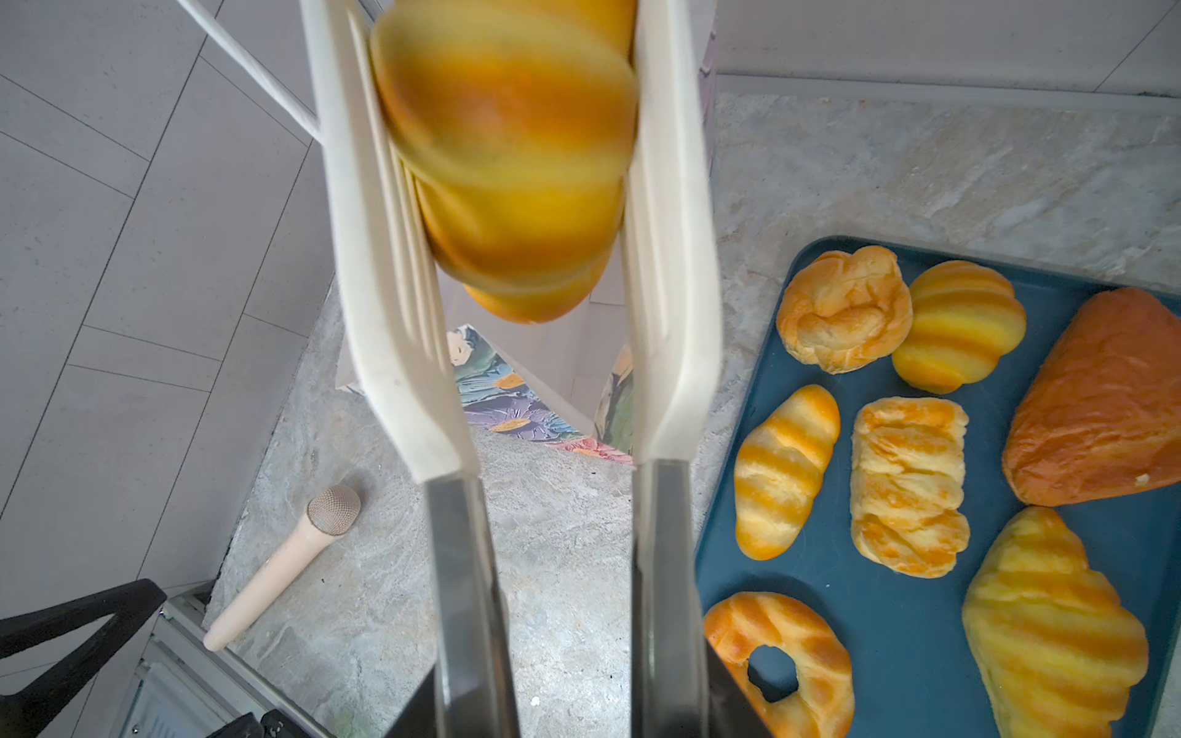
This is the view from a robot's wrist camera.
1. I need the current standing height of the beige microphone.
0.045 m
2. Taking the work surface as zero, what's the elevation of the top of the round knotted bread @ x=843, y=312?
0.055 m
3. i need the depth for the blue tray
0.290 m
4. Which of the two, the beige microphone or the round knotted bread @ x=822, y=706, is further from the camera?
The beige microphone
